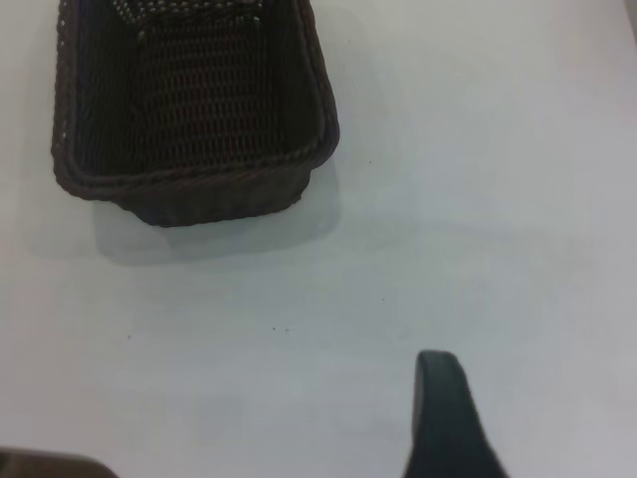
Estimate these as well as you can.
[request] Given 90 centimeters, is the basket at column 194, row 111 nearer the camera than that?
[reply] Yep.
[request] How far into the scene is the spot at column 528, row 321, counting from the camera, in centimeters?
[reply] Roughly 47.1 centimeters.
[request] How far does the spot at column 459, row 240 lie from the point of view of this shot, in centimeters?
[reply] Roughly 50.7 centimeters.
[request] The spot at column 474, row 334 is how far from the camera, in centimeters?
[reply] Roughly 46.4 centimeters.
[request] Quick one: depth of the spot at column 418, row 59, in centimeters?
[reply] Roughly 61.5 centimeters.
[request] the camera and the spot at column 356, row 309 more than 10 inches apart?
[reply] Yep.
